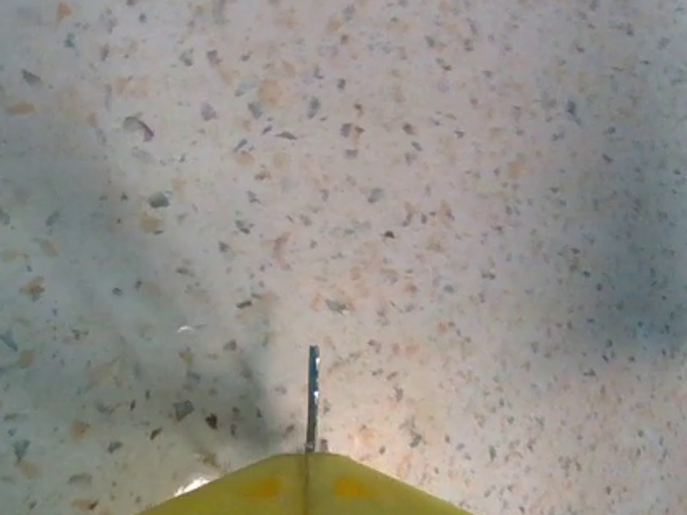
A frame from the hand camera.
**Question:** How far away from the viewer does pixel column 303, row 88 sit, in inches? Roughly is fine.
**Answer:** Close to 4 in.

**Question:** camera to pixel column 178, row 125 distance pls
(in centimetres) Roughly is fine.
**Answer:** It's 10 cm away.

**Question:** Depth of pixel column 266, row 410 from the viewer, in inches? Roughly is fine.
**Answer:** I'd estimate 4 in.

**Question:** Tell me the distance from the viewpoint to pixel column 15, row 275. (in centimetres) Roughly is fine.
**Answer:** Looks like 8 cm.

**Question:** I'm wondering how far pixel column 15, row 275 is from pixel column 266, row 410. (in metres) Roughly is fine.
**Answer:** They're about 0.05 m apart.

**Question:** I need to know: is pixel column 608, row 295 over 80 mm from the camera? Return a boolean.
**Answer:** True

